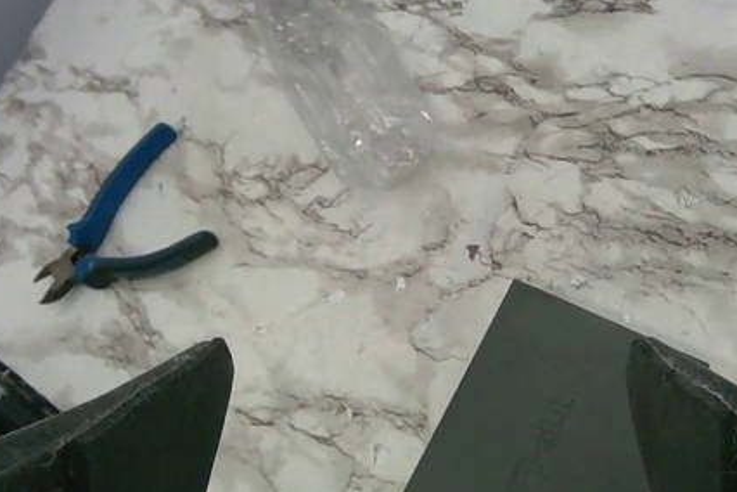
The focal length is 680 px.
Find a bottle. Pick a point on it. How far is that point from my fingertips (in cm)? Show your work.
Where the fingertips would meet: at (425, 357), depth ≈ 14.9 cm
Bottle: at (360, 103), depth ≈ 43.7 cm
Forward = object depth − fingertip depth = 43.7 − 14.9 = 28.8 cm
Right of the fingertips ≈ -5.3 cm
Down from the fingertips ≈ -12.6 cm
Total distance = √(forward² + right² + down²) = √(28.8² + (-5.3)² + (-12.6)²) = 31.9 cm
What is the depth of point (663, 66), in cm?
36.8
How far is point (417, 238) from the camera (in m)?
0.392
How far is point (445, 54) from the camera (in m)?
0.429
